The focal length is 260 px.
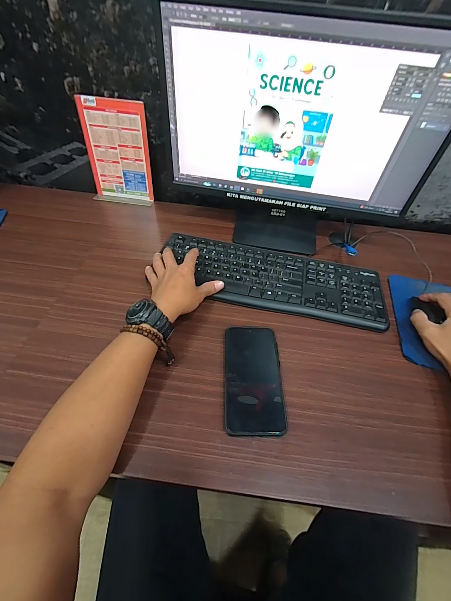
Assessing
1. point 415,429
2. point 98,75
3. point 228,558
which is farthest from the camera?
point 228,558

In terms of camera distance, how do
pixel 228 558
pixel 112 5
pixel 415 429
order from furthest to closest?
pixel 228 558, pixel 112 5, pixel 415 429

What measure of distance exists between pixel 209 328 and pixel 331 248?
0.354 metres

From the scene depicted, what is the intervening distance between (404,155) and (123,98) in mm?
571

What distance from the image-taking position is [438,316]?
1.407ft

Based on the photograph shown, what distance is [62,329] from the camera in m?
0.419

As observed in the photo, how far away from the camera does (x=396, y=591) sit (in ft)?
1.383

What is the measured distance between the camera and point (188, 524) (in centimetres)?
45.9

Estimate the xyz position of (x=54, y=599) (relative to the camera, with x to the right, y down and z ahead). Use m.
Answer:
(-0.127, 0.222, 0.194)

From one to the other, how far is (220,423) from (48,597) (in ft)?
0.666

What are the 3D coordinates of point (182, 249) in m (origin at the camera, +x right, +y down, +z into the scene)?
(-0.089, -0.104, 0.537)

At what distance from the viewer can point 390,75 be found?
1.297ft

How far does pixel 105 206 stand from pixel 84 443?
616 mm

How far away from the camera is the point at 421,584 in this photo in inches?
31.68

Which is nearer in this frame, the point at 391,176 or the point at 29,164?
the point at 391,176

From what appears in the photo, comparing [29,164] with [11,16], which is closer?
[11,16]

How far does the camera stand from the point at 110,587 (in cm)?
42.1

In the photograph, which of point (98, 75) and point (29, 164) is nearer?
point (98, 75)

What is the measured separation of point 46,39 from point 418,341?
0.874 meters

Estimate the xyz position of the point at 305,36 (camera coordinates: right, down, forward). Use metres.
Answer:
(0.117, -0.385, 0.382)

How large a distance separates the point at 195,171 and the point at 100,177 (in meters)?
0.287

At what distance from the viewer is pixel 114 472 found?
11.80 inches

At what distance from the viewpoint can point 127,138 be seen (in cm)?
60.1
